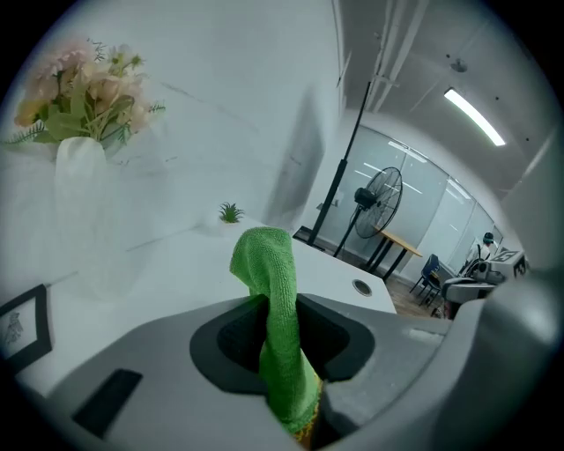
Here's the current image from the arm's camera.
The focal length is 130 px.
Input: Find the distance between the surface at (166,196) and the camera. (in inches)
Output: Roughly 9.0 inches.
Input: Find the distance between the surface at (227,144) and the camera. (in inches)
Output: Roughly 12.5 inches.
Input: Find the distance between the surface at (256,208) and the camera. (in inches)
Output: Roughly 25.3 inches.
Input: Find the distance between the surface at (275,225) and the camera. (in inches)
Output: Roughly 41.9 inches.
Input: Find the distance between the surface at (360,200) and the camera. (in inches)
Output: Roughly 49.3 inches.
